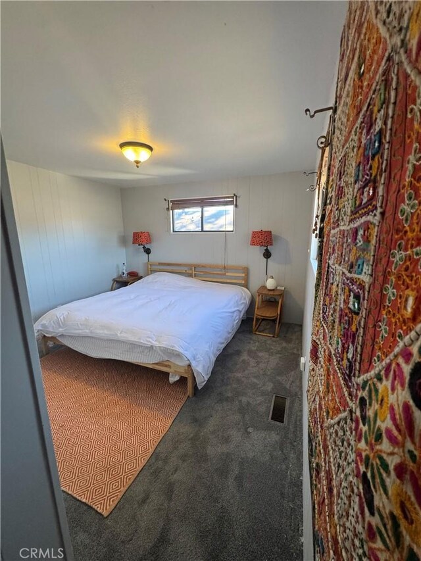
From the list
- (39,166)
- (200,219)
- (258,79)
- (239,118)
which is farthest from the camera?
(200,219)

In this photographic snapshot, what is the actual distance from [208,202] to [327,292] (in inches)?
134

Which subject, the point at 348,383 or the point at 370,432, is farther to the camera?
the point at 348,383

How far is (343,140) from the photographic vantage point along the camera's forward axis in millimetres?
706

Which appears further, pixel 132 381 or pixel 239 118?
pixel 132 381

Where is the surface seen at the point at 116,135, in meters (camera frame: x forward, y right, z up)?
(2.05, -0.88, 1.35)

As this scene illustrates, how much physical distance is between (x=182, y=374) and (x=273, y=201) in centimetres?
287

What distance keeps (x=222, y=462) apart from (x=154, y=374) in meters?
1.17

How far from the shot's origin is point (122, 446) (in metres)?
1.60

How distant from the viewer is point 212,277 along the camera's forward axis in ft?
13.4

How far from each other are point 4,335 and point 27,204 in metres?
3.46

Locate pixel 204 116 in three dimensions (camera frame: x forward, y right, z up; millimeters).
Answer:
(1739, -44, 1293)

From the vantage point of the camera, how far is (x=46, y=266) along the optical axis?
3.35 meters

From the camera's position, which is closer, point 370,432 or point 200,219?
point 370,432

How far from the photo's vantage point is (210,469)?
1440mm

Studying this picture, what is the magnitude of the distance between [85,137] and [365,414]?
9.08 ft

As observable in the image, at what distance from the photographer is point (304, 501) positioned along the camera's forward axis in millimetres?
1135

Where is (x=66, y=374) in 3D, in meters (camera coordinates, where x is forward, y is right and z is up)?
(2.40, -1.56, -1.02)

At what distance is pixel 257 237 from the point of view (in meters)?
3.41

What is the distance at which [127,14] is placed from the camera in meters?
0.95

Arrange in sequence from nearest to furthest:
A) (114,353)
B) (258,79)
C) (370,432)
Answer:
(370,432) → (258,79) → (114,353)

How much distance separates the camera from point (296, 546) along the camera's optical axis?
42.9 inches

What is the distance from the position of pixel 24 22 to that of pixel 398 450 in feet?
6.06
